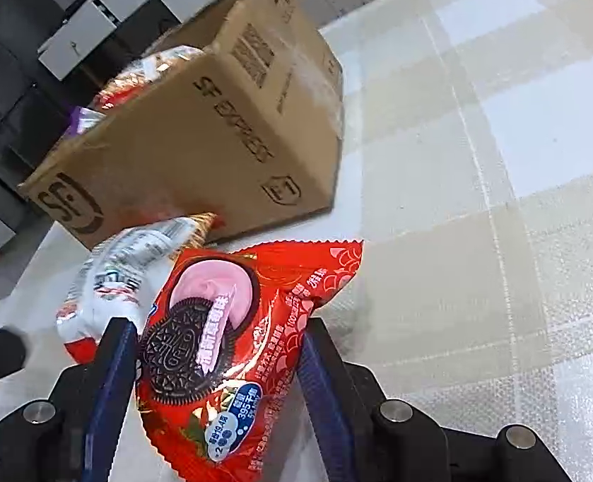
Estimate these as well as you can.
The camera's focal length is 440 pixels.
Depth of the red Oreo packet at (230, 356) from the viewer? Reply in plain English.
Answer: From the viewpoint of this photo, the red Oreo packet at (230, 356) is 11.4 centimeters away.
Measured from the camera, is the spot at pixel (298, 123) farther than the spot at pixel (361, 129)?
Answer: No
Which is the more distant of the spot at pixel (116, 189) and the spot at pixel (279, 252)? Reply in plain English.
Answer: Checking the spot at pixel (116, 189) against the spot at pixel (279, 252), the farther from the camera turns out to be the spot at pixel (116, 189).
